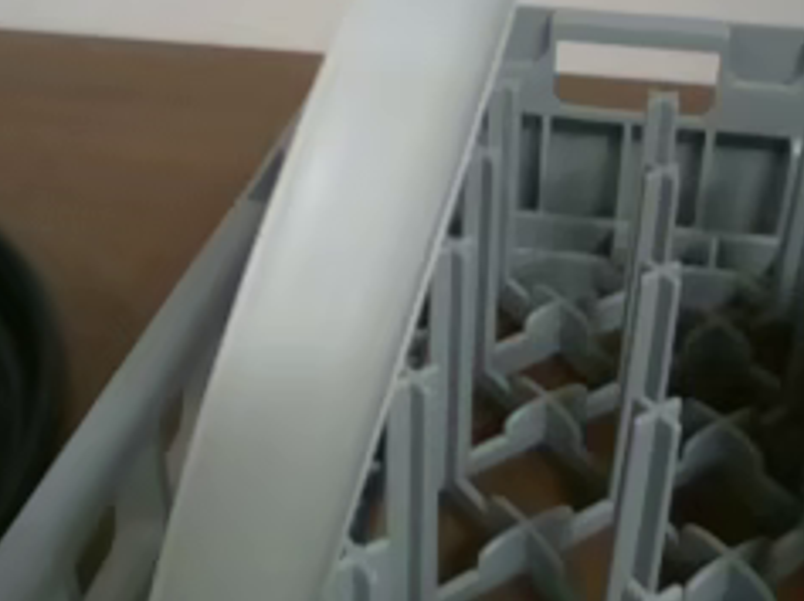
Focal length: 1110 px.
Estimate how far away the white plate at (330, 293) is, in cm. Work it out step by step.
Actual span: about 2.2 cm
Edge pixels: (237, 291), (402, 344)
Span in the image = sqrt((402 - 237)^2 + (344 - 291)^2) = 173 px
Distance = focal length * actual span / span in the image = 1110 * 2.2 / 173 = 14.1 cm
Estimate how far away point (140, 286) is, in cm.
44.5
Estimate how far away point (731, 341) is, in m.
0.386
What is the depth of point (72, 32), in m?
0.679
